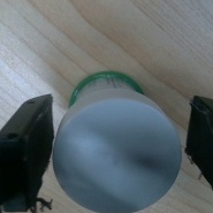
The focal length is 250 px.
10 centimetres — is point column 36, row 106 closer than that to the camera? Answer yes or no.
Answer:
yes
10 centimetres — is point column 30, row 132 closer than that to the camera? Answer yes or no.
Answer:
yes
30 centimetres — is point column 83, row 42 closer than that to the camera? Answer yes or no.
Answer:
yes
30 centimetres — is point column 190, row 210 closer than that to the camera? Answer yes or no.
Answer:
yes
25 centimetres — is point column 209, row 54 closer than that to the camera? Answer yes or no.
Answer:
yes
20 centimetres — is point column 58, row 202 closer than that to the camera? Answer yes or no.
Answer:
yes
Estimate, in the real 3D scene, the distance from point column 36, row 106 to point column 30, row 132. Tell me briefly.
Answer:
Around 1.6 centimetres, point to point.
